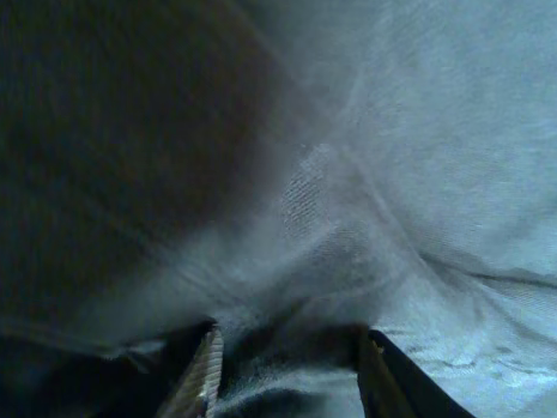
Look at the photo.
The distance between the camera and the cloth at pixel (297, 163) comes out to 9.0 cm.
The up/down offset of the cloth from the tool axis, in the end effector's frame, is 4.2 cm up.
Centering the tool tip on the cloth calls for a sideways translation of 0.2 cm right.
